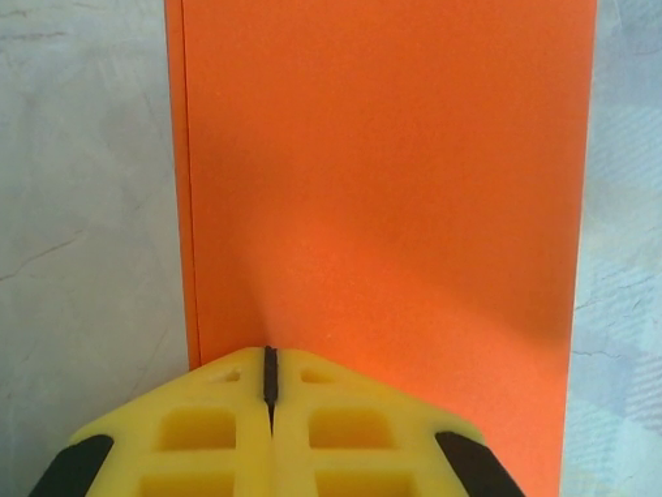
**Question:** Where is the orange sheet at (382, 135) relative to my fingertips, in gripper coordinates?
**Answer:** Right by 0.8 inches; up by 1.5 inches; forward by 0.9 inches.

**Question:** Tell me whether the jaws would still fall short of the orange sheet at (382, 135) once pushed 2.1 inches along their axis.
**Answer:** No.

